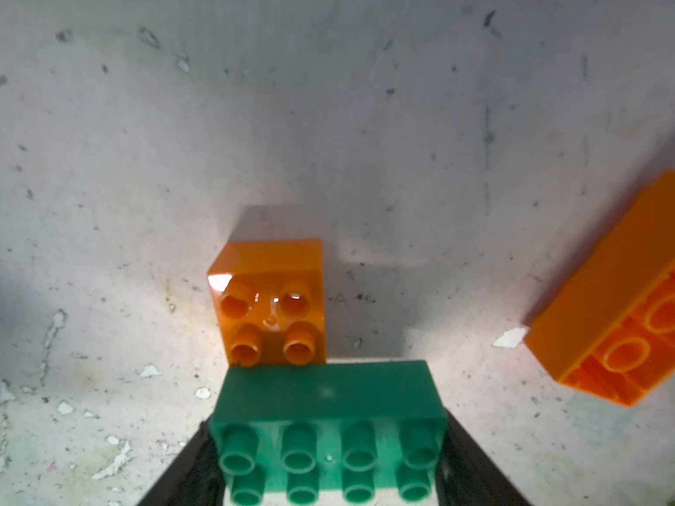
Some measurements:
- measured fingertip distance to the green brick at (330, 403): 2.3 cm
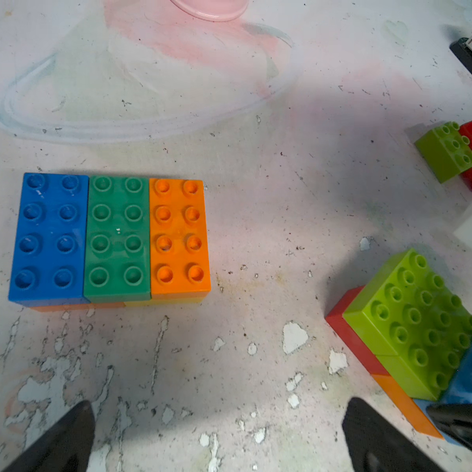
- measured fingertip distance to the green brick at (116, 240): 9.0 cm
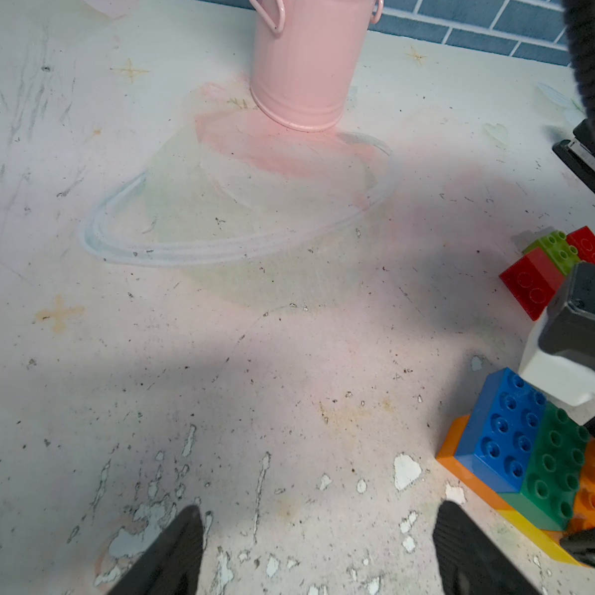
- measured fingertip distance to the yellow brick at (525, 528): 18.5 cm
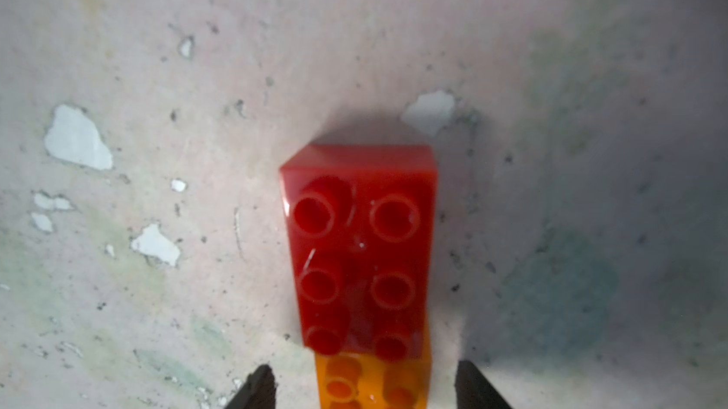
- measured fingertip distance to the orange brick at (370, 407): 1.1 cm
